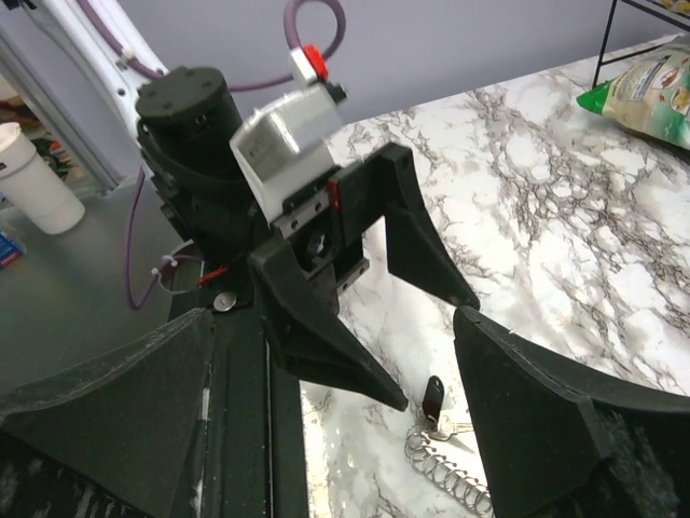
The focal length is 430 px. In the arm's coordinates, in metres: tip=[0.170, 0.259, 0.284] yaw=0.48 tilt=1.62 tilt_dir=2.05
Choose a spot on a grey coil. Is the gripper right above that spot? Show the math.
Grey coil: pixel (454, 480)
Spot straight below the gripper: (403, 506)
Offset right in the image ≈ 0.045 m
Offset up in the image ≈ 0.016 m
Image right, in the arm's axes = (cos(yaw), sin(yaw)) = (cos(0.48), sin(0.48)) = (0.887, 0.462)
Image up, in the arm's axes = (-sin(yaw), cos(yaw)) = (-0.462, 0.887)
Move = offset right × image right + offset up × image up = 0.045 × (0.887, 0.462) + 0.016 × (-0.462, 0.887) = (0.033, 0.035) m
Goal = tip + move = (0.170, 0.259) + (0.033, 0.035) = (0.203, 0.294) m
Distance to move = √(0.033² + 0.035²) = 0.048 m
Lined up (within 0.02 m)? 0.048 ≥ 0.02, so no
